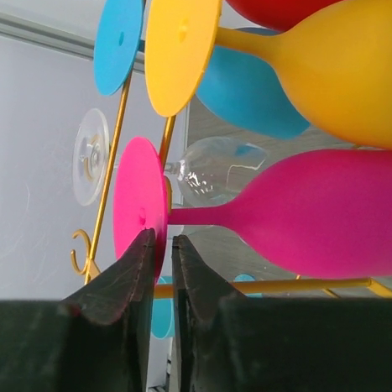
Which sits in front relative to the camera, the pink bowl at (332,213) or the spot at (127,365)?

the spot at (127,365)

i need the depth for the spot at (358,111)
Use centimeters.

17.9 centimeters

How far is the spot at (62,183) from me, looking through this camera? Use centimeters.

69.9 centimeters

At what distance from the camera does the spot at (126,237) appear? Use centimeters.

16.6 centimeters

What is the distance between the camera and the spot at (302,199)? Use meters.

0.190 meters

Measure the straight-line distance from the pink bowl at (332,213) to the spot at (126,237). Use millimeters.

105 millimeters

